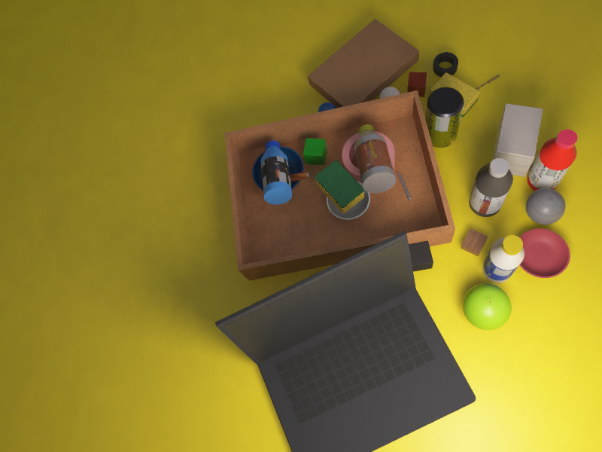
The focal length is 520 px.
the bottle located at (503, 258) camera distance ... 847 millimeters
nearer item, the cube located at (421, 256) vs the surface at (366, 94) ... the cube located at (421, 256)
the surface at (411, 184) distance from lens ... 1042 millimeters
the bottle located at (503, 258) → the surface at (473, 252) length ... 119 millimeters
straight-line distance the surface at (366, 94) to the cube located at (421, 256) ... 375 millimeters
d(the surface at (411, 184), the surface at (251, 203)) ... 330 millimeters
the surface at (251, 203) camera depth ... 1088 millimeters
